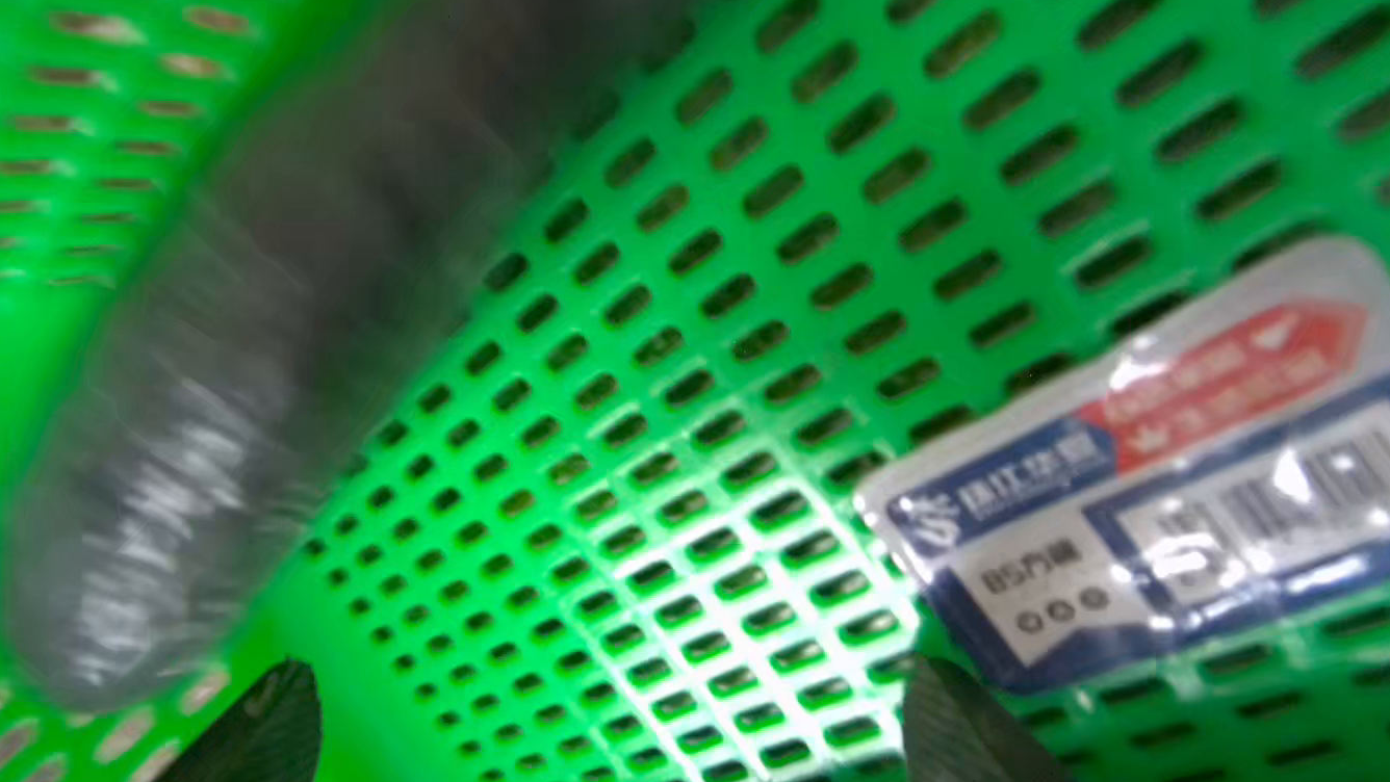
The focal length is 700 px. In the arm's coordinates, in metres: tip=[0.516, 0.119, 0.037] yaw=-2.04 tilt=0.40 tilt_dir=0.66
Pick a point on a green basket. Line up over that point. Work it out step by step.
Green basket: at (1024, 34)
Going straight down, the gripper lands at: (643, 620)
Error right in the image ≈ 0.039 m
Error up in the image ≈ 0.079 m
Image right, in the arm's axes = (cos(yaw), sin(yaw)) = (cos(-2.04), sin(-2.04)) = (-0.452, -0.892)
Image up, in the arm's axes = (-sin(yaw), cos(yaw)) = (0.892, -0.452)
Move = error right · image right + error up · image up = 0.039 · (-0.452, -0.892) + 0.079 · (0.892, -0.452) = (0.053, -0.070) m
New position = tip + move = (0.516, 0.119) + (0.053, -0.070) = (0.569, 0.049) m
Length of the move = √(0.053² + (-0.070)²) = 0.088 m
Lined up before moving (within 0.02 m)? 0.088 ≥ 0.02, so no
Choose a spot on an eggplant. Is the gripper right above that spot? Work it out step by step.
Eggplant: at (375, 193)
Going straight down, the gripper lands at: (643, 620)
Error right in the image ≈ -0.021 m
Error up in the image ≈ 0.064 m
Image right, in the arm's axes = (cos(yaw), sin(yaw)) = (cos(-2.04), sin(-2.04)) = (-0.452, -0.892)
Image up, in the arm's axes = (-sin(yaw), cos(yaw)) = (0.892, -0.452)
Move = error right · image right + error up · image up = -0.021 · (-0.452, -0.892) + 0.064 · (0.892, -0.452) = (0.067, -0.010) m
New position = tip + move = (0.516, 0.119) + (0.067, -0.010) = (0.583, 0.109) m
Length of the move = √(0.067² + (-0.010)²) = 0.068 m
Lined up (within 0.02 m)? 0.068 ≥ 0.02, so no
